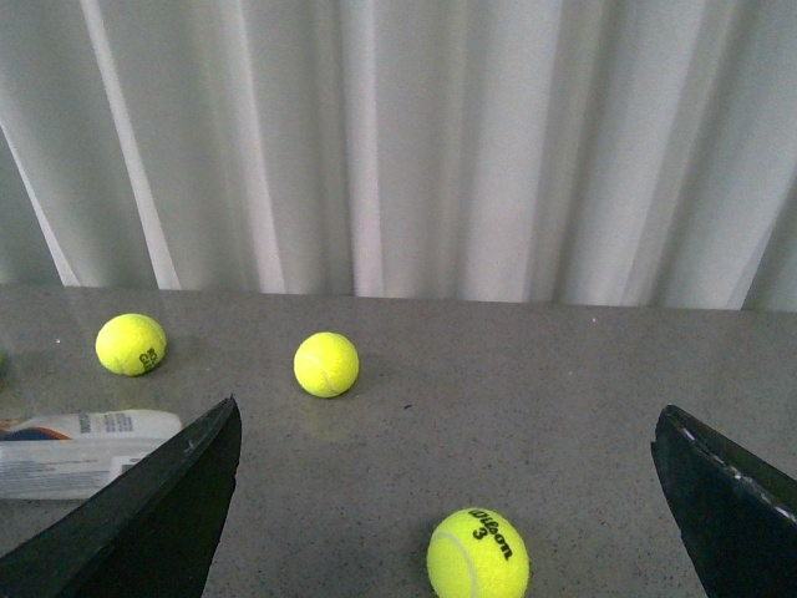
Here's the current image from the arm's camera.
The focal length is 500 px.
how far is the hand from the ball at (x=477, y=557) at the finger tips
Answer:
approximately 24.7 cm
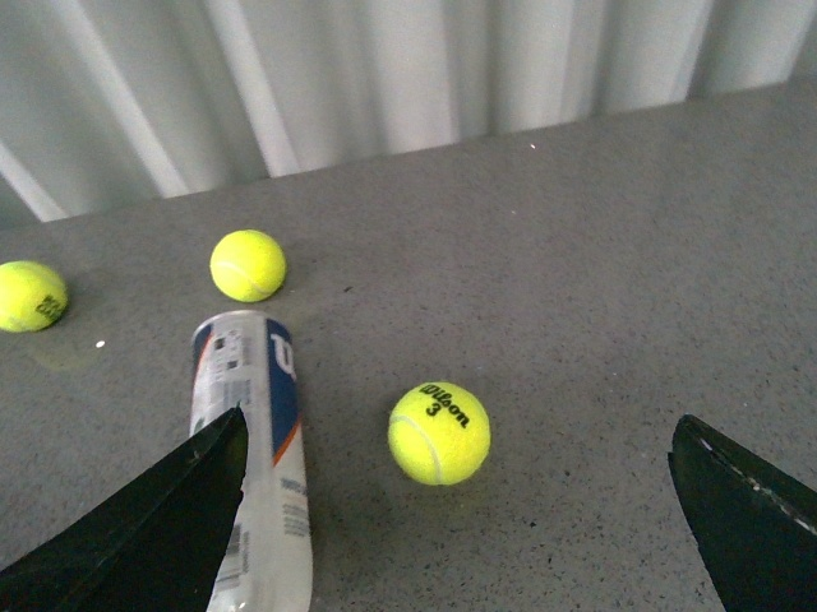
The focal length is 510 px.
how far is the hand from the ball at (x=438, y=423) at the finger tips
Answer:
approximately 21.5 cm
